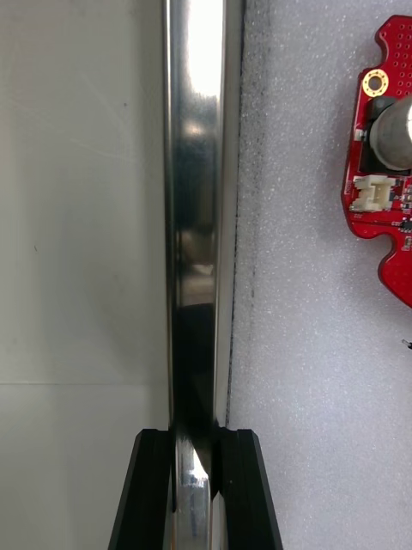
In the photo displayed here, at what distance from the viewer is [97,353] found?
4.40 inches

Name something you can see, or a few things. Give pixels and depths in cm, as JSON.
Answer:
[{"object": "board", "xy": [386, 154], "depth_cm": 7.5}]

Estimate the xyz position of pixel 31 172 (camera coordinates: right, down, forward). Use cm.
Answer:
(-4.6, -2.8, 9.3)

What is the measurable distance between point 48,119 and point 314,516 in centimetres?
16.8

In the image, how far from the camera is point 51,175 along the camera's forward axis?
3.67 inches

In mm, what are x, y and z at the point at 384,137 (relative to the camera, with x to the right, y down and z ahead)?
(41, -30, 74)

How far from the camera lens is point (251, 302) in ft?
0.34

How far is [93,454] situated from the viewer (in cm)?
12.6

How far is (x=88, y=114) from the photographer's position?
88mm

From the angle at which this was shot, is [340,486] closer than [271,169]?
No

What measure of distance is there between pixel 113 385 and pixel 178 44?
100 mm

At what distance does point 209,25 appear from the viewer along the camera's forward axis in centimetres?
6.0

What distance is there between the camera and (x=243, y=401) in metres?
0.11

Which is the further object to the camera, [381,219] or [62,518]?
[62,518]

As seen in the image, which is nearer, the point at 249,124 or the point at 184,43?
the point at 184,43

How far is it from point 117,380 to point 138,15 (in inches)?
4.14

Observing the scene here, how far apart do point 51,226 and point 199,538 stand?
100 millimetres

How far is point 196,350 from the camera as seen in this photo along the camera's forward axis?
8.0 cm
